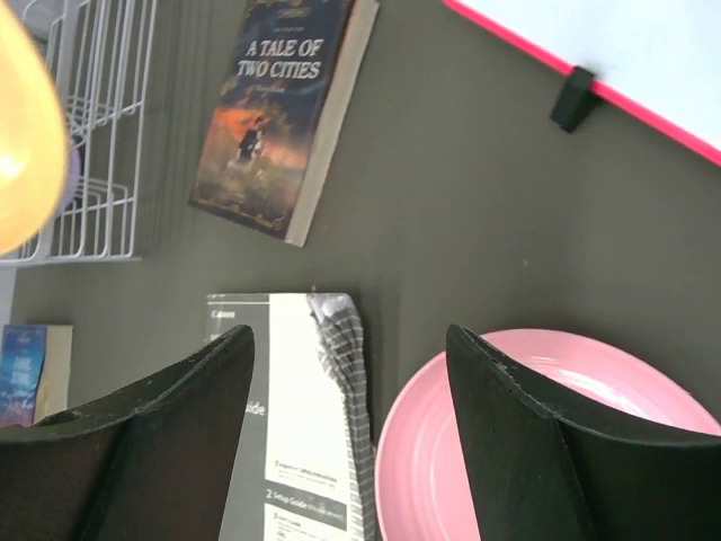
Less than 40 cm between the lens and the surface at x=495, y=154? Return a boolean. true
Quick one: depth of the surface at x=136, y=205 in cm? The surface at x=136, y=205 is at a depth of 51.2 cm.
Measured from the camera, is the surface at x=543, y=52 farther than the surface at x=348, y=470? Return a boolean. false
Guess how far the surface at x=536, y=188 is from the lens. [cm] The distance between the lens and the surface at x=536, y=188 is 27.7 cm.
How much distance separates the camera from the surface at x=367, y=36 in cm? Judging by eye, the surface at x=367, y=36 is 35.5 cm from the camera.
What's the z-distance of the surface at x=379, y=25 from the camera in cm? From the viewpoint of this photo, the surface at x=379, y=25 is 35.5 cm away.
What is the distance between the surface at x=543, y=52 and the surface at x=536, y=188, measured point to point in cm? From the surface at x=543, y=52 to the surface at x=536, y=188 it is 7.8 cm.
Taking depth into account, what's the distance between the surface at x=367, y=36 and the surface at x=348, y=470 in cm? Straight-line distance, the surface at x=367, y=36 to the surface at x=348, y=470: 33.5 cm.
